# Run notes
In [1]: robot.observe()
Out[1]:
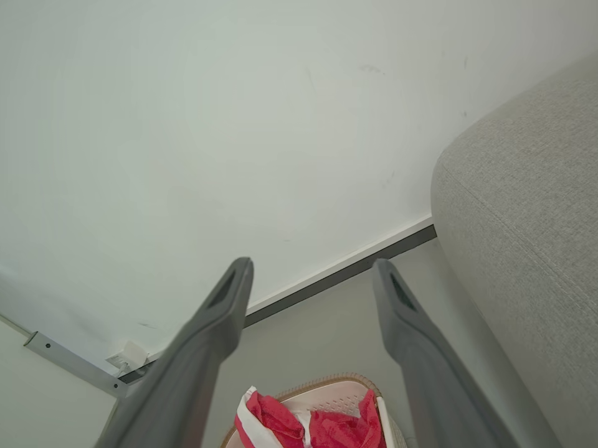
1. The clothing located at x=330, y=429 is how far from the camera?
about 14.8 in
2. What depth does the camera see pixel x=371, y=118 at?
about 24.7 in
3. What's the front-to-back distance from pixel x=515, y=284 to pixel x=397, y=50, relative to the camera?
about 12.5 in
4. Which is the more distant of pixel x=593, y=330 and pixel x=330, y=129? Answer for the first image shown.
pixel x=330, y=129
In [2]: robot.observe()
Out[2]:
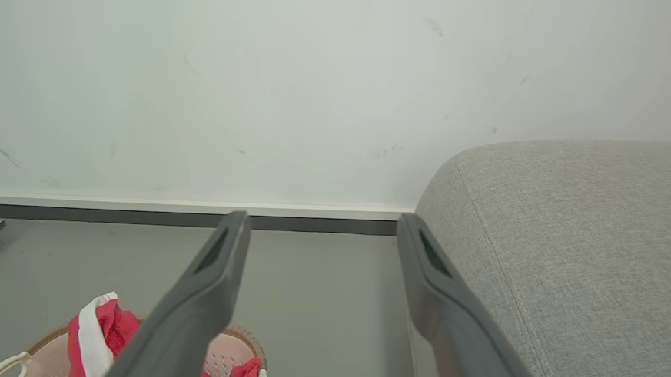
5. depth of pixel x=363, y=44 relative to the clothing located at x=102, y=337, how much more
about 7.9 in
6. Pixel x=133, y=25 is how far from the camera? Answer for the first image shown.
about 22.2 in
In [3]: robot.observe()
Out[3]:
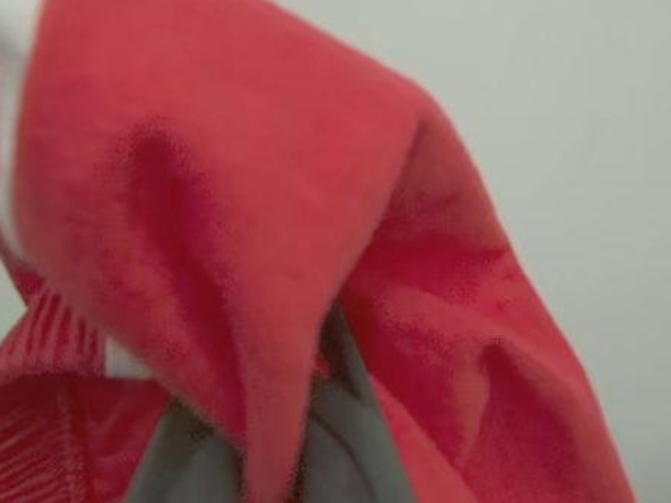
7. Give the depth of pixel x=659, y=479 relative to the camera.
about 27.5 in
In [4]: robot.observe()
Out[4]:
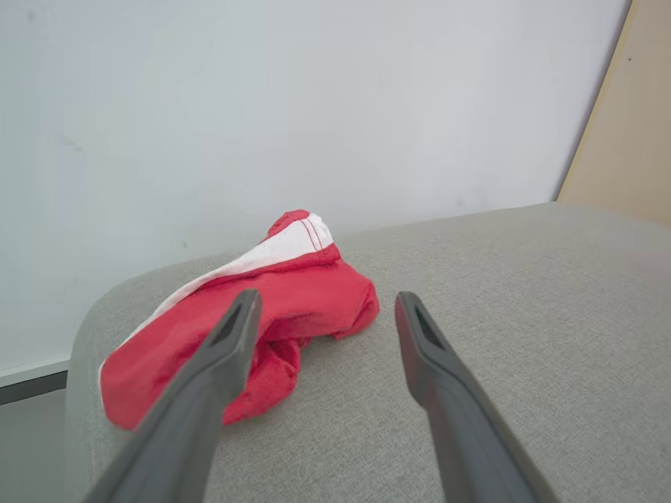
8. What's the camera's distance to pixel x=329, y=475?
about 7.1 in
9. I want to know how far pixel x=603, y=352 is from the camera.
about 11.2 in
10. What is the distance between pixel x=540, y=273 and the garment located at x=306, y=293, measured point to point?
about 13.0 in
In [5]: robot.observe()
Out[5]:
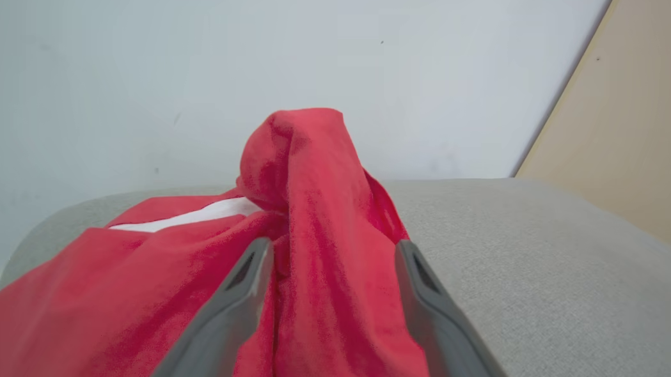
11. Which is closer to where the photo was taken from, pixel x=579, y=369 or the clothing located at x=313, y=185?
the clothing located at x=313, y=185
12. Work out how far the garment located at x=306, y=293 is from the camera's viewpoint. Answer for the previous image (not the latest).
about 8.8 in
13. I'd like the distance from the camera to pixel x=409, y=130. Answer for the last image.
about 31.4 in
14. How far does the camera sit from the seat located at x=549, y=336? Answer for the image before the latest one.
about 11.7 in
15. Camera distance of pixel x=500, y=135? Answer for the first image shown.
about 13.2 in
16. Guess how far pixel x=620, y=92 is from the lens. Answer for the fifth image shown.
about 34.1 in
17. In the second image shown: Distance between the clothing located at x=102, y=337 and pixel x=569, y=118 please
about 31.5 in
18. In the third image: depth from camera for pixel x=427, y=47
about 25.0 in
